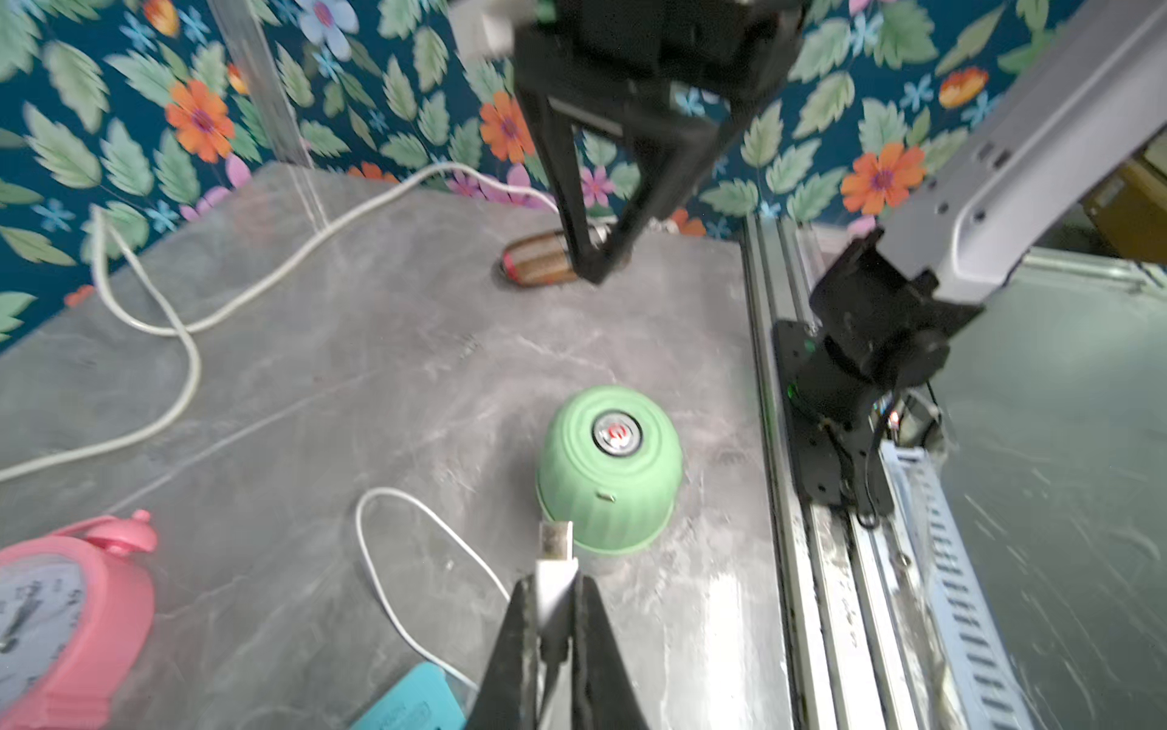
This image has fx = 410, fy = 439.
Q1. Please report the distance between the lens and the green grinder. In cm, please.
A1. 22.6 centimetres

Q2. The green grinder less wide than 6.2 centimetres?
A2. Nope

Q3. For the log: distance between the green grinder near <609, 465> and the pink clock near <82, 642>? In cm, please.
A3. 29.9 centimetres

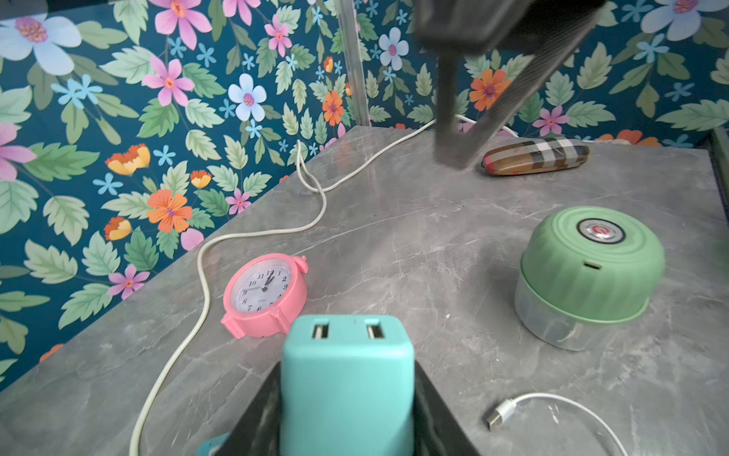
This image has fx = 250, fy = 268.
Q4. Please report the distance between the lens and the pink clock. In cm, please.
A4. 33.0 centimetres

Q5. The pink clock less wide than 5 centimetres?
A5. Nope

Q6. For the log: distance between the pink clock near <264, 298> and the teal cube adapter near <347, 363>? In cm, please.
A6. 28.6 centimetres

